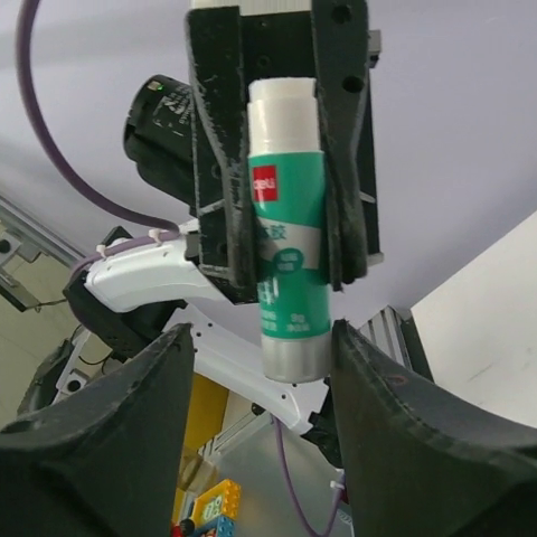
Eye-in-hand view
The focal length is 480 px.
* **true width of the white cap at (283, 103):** 0.017 metres.
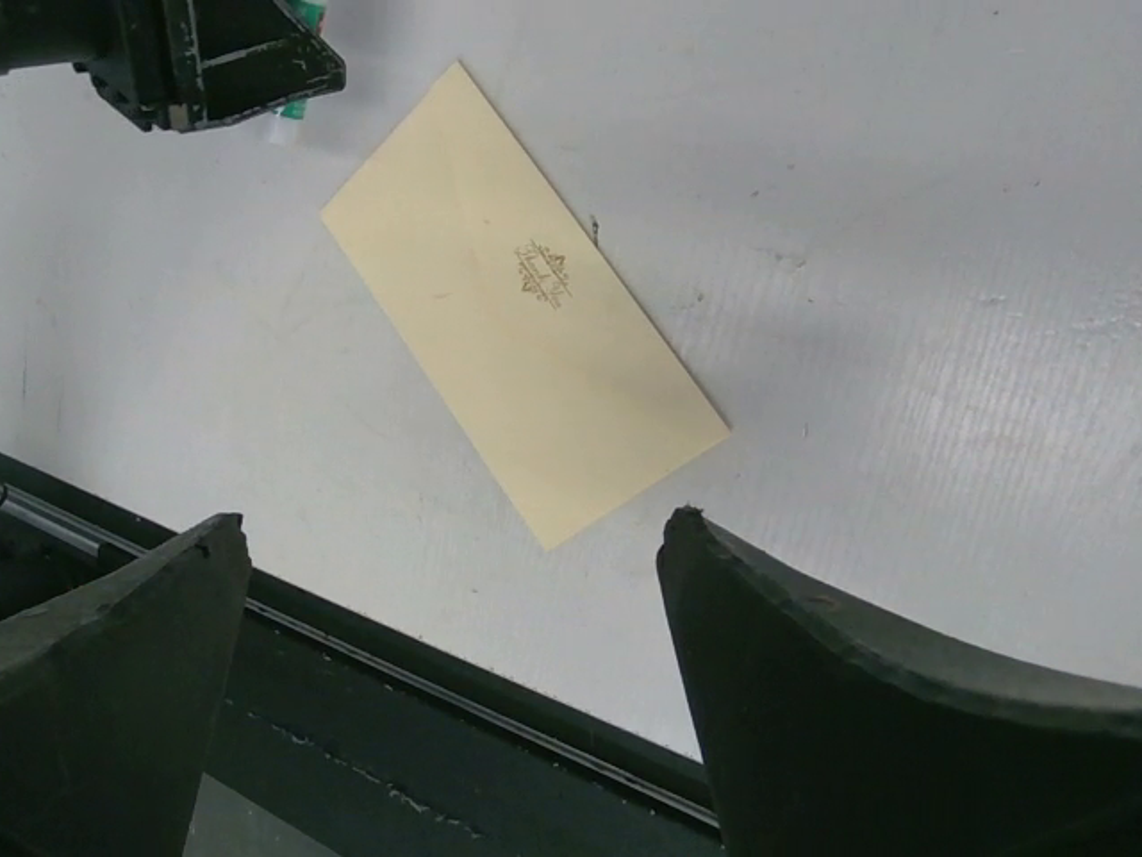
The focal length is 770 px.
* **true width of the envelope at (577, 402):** 0.107 metres.
